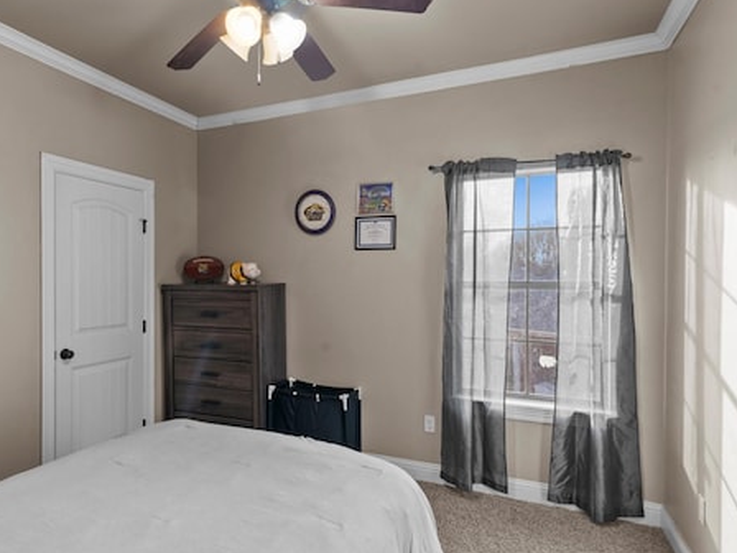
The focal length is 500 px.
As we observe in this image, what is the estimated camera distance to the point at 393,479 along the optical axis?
1804 millimetres

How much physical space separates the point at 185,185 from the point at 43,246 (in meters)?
1.37

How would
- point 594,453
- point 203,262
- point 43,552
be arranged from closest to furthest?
1. point 43,552
2. point 594,453
3. point 203,262

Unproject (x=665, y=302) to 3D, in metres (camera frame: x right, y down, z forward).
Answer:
(1.56, 0.14, 2.88)

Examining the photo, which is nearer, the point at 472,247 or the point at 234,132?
the point at 472,247

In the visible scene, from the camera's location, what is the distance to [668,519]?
277 centimetres

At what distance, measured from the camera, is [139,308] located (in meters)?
3.36

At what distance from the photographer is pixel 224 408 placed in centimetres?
337

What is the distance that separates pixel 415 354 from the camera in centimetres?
336

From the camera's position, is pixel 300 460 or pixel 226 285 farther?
pixel 226 285

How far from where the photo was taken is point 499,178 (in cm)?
314

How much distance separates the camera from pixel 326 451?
1.99 metres

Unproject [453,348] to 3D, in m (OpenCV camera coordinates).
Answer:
(0.50, 0.44, 3.15)

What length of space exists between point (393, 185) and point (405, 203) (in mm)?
150

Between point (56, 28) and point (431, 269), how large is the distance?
253cm

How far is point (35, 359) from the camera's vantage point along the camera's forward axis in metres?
2.57

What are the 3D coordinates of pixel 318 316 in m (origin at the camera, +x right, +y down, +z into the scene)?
(-0.37, 0.29, 3.58)

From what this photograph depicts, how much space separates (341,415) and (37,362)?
6.01 feet

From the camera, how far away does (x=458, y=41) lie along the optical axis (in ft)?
9.21

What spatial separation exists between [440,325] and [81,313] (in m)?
2.27

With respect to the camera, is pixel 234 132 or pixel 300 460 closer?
pixel 300 460

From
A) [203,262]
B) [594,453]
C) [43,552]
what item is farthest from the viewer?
[203,262]

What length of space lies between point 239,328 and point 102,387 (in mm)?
959
